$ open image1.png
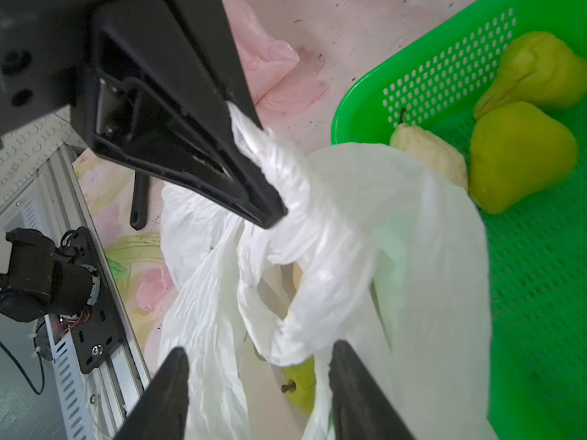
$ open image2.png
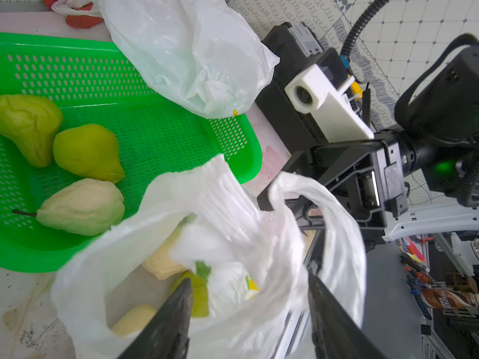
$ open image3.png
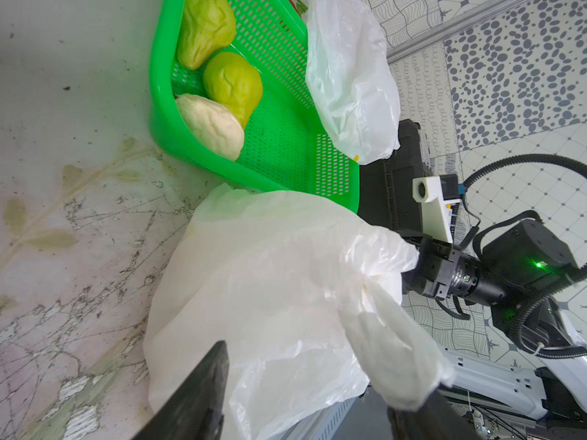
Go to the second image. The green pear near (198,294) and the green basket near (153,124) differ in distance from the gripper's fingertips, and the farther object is the green basket.
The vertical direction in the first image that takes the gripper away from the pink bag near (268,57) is down.
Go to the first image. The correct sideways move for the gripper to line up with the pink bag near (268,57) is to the right.
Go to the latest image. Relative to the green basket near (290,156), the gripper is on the right.
